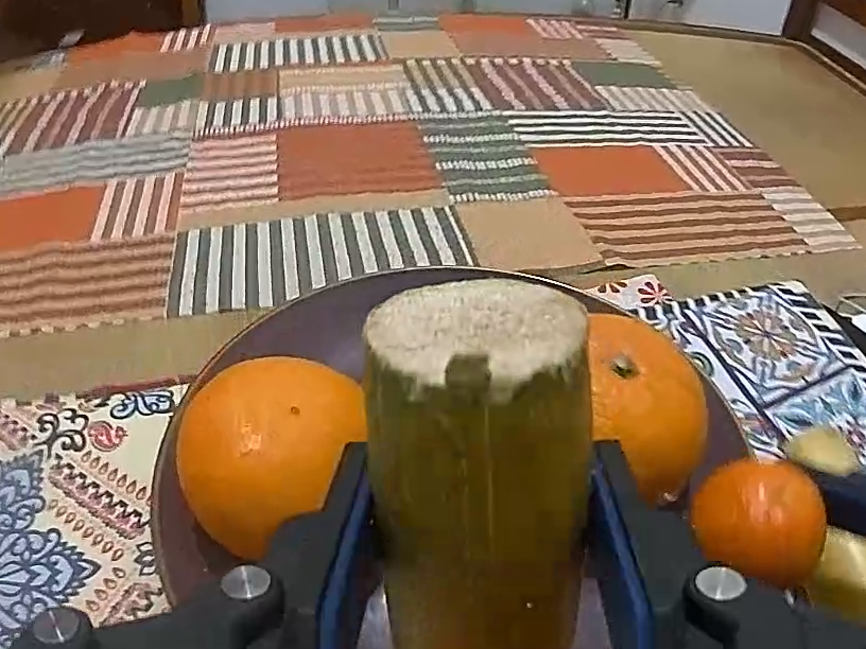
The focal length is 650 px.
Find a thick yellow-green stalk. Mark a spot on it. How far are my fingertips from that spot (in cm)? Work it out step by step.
Where the fingertips would meet: pixel (485, 465), depth ~ 13.1 cm
Thick yellow-green stalk: pixel (479, 524), depth ~ 9.1 cm
Forward = object depth - fingertip depth = 9.1 - 13.1 = -4.0 cm
Right of the fingertips ~ -0.1 cm
Down from the fingertips ~ -0.1 cm
Distance = sqrt(forward**2 + right**2 + down**2) = sqrt((-4.0)**2 + (-0.1)**2 + (-0.1)**2) = 4.0 cm
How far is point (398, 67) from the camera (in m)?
0.974
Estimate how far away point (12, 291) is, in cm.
51.6
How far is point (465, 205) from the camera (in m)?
0.694
